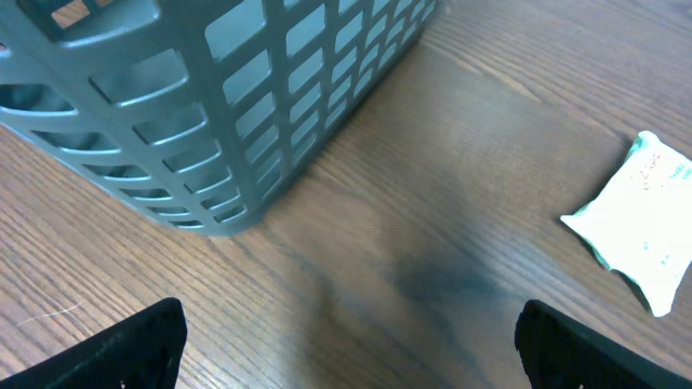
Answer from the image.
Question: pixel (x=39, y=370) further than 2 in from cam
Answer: Yes.

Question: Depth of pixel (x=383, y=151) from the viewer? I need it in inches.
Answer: 11.3 in.

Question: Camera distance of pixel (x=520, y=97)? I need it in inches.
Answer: 12.7 in.

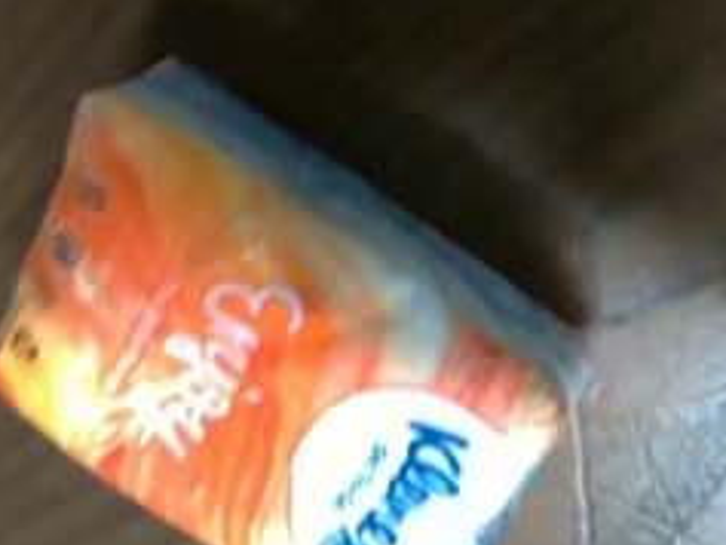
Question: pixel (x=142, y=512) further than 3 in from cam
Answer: Yes.

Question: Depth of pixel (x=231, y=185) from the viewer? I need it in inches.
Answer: 4.9 in.

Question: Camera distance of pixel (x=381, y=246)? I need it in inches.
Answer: 4.8 in.

